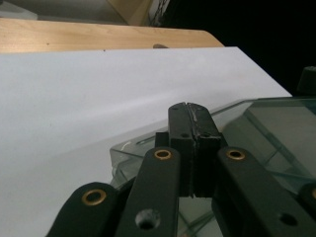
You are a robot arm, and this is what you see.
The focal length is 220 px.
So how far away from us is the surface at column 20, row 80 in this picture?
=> 8.3 inches
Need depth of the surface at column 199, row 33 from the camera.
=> 22.1 inches
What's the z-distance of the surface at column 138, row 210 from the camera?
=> 2.0 inches
